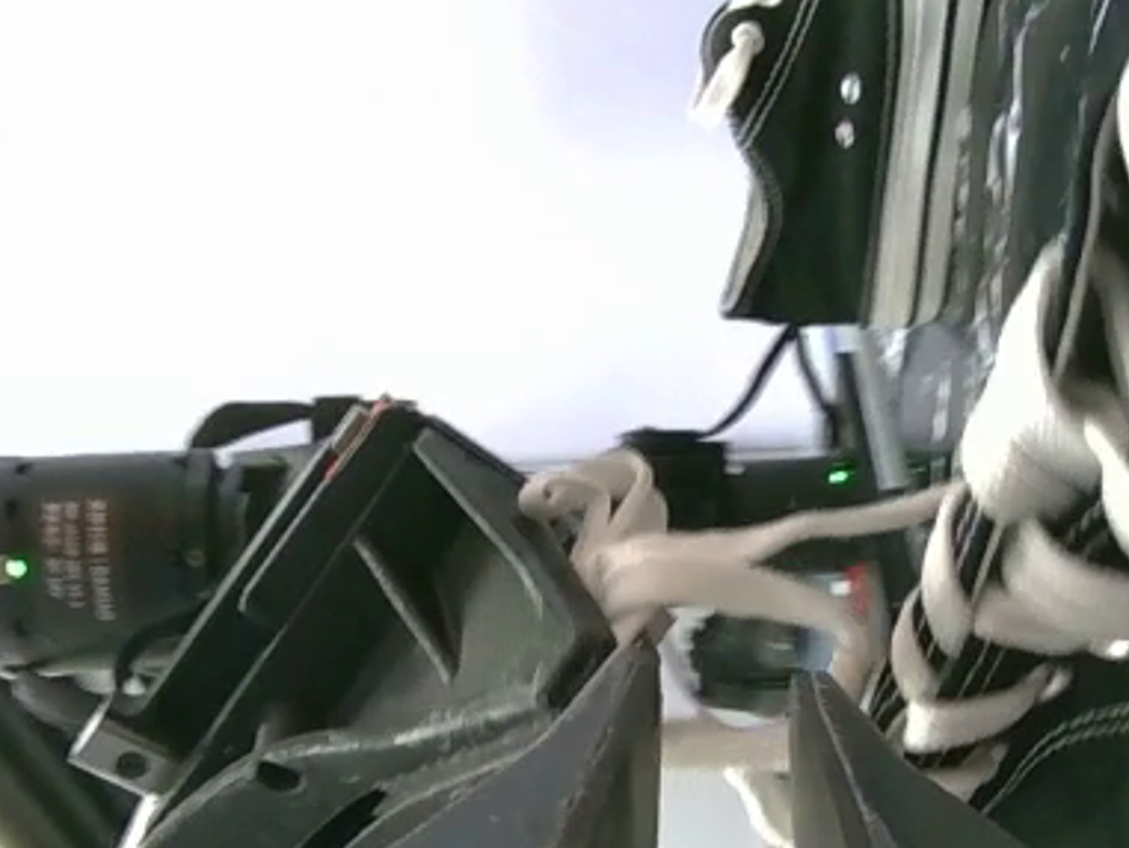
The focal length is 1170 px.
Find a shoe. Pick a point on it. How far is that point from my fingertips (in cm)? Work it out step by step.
Where the fingertips would meet: at (711, 683), depth ≈ 14.9 cm
Shoe: at (837, 57), depth ≈ 35.2 cm
Ahead = object depth - fingertip depth = 35.2 - 14.9 = 20.3 cm
Right of the fingertips ≈ 3.6 cm
Down from the fingertips ≈ -16.3 cm
Total distance = √(ahead² + right² + down²) = √(20.3² + 3.6² + (-16.3)²) = 26.3 cm
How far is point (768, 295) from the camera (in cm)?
42.6
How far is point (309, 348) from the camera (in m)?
0.875
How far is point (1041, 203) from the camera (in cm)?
29.1
